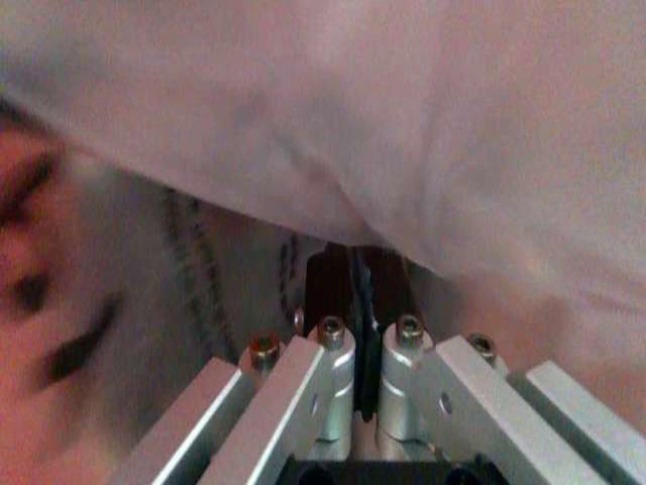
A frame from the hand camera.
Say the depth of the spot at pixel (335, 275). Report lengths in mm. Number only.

113

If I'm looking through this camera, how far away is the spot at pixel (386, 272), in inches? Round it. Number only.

4

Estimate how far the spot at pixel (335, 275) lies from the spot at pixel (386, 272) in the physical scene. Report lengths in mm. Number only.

17

